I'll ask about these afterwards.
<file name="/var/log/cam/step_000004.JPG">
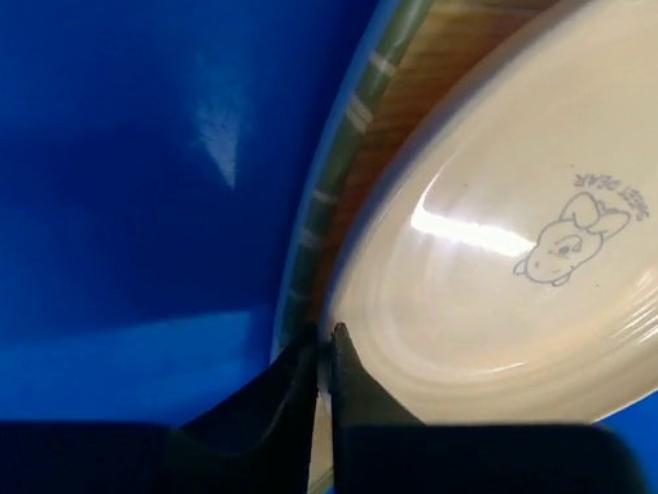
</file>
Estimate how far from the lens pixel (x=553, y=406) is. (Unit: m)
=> 0.206 m
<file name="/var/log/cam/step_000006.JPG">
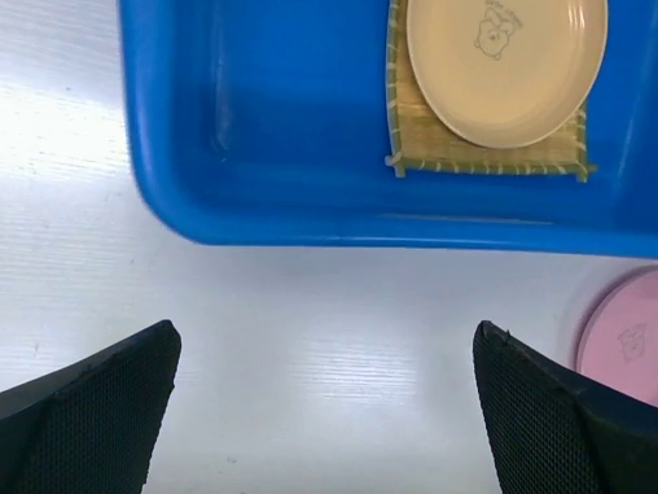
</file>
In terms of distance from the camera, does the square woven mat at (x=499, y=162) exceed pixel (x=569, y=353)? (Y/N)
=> N
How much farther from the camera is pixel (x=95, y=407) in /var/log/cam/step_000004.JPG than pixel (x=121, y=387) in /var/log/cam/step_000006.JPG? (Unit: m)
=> 0.021 m
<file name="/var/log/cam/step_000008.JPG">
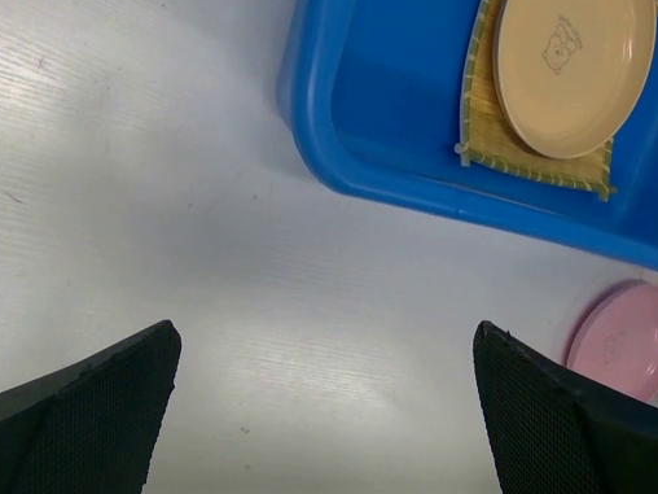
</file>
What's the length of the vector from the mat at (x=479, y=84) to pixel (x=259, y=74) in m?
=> 0.199 m
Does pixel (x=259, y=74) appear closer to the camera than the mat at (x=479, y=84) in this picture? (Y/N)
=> Y
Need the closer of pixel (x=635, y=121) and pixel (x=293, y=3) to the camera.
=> pixel (x=293, y=3)
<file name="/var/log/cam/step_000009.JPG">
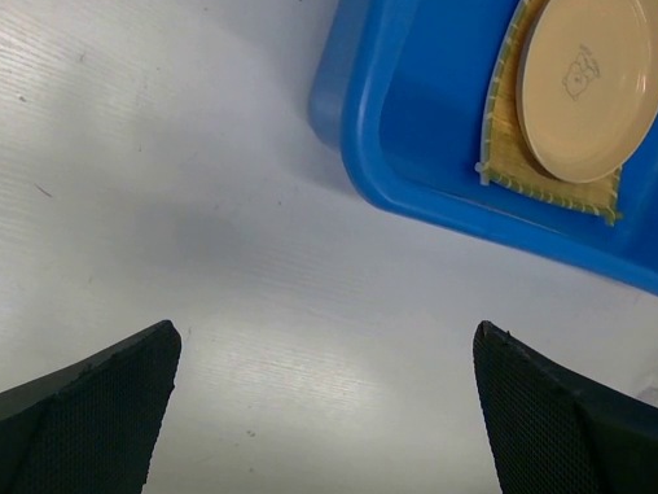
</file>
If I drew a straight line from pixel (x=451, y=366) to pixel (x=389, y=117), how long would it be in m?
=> 0.278 m
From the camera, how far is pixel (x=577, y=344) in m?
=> 0.634 m
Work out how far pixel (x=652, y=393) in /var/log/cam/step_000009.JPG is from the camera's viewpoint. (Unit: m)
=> 0.749 m
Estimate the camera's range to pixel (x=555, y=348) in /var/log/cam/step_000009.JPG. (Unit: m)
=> 0.615 m
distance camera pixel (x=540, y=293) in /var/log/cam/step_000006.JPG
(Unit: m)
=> 0.543 m
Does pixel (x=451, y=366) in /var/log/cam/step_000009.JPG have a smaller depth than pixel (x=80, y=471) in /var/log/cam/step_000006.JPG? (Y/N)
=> N
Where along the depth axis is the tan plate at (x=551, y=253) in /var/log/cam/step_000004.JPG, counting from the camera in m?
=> 0.162 m
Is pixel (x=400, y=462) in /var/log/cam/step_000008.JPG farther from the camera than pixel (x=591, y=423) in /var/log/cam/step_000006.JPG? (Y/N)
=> Y
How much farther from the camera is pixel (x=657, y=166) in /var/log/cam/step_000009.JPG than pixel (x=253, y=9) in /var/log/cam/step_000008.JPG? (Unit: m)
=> 0.215 m
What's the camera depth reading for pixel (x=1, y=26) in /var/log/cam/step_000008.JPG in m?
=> 0.319 m
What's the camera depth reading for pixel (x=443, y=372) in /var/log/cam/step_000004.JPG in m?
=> 0.182 m
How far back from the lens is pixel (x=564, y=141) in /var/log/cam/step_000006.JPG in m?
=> 0.494 m
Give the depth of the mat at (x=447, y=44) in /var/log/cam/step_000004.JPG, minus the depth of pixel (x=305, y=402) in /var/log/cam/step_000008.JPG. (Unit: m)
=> -0.362 m
